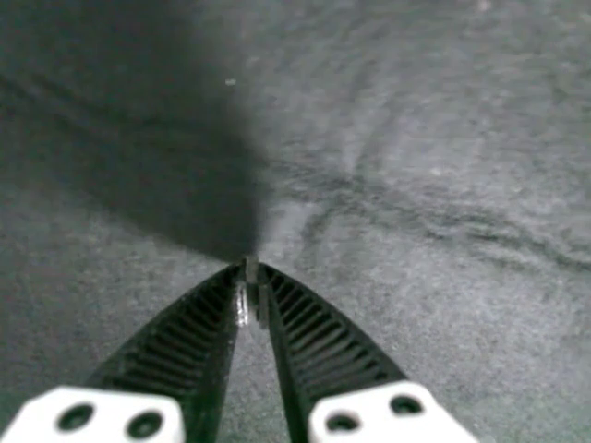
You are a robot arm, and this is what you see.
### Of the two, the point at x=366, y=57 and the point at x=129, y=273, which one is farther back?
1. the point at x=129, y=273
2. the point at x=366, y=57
1. the point at x=129, y=273

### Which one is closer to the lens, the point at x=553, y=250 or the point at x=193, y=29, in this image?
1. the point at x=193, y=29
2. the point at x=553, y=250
1. the point at x=193, y=29

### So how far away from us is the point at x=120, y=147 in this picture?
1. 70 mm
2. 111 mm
2. 111 mm

